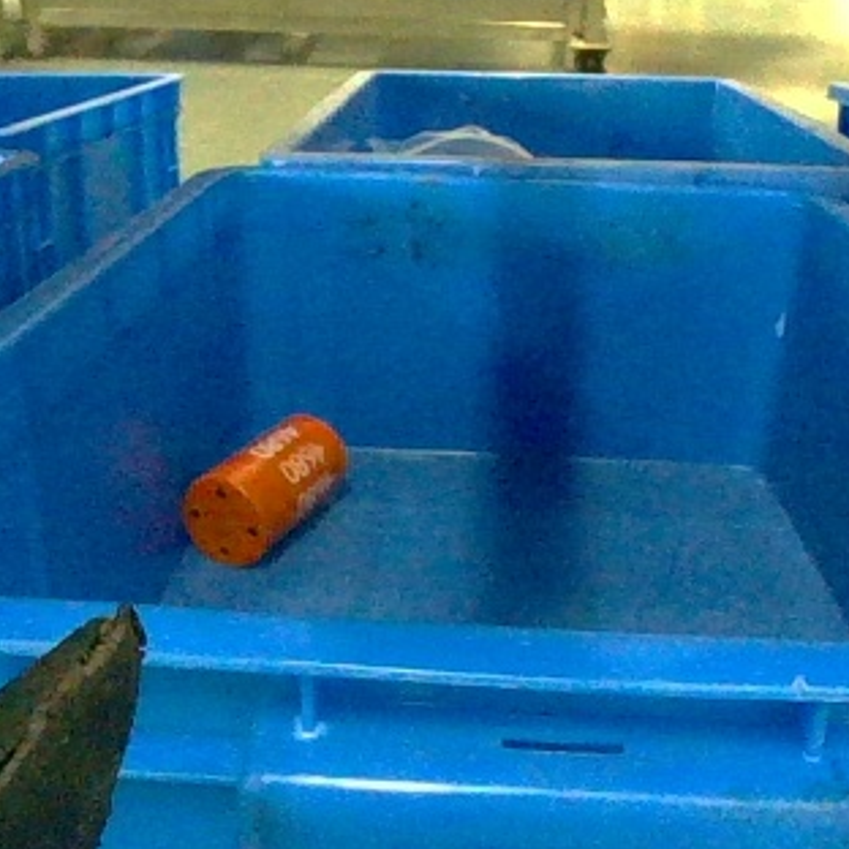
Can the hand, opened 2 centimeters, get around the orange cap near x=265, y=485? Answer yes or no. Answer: no
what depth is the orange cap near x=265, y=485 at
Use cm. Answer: 49.8 centimeters.
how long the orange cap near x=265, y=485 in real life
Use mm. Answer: Best guess, 92 millimeters.
